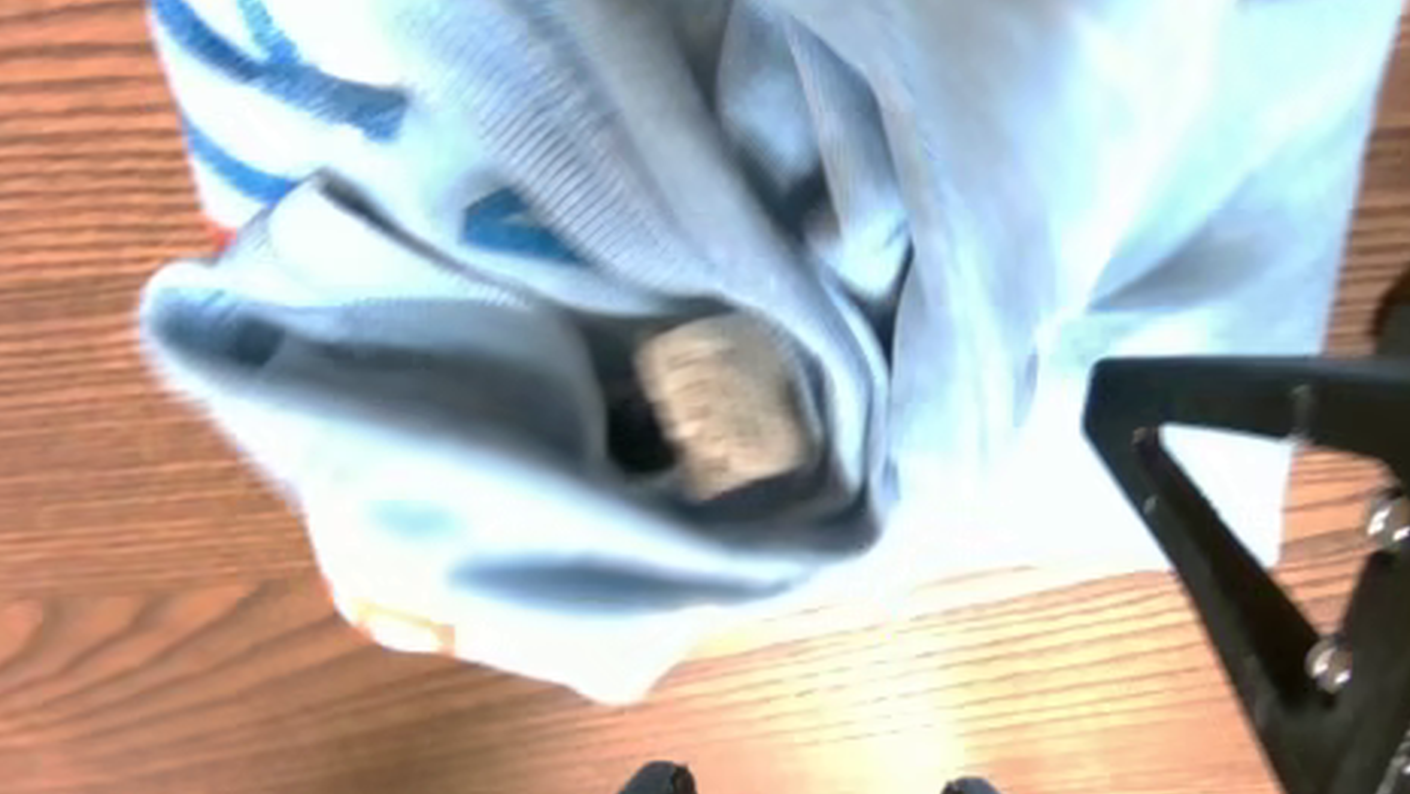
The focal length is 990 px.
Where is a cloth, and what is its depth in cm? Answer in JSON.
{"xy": [956, 143], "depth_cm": 16.5}
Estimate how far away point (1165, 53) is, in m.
0.16
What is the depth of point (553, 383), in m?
0.21
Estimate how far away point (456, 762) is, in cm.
31.4
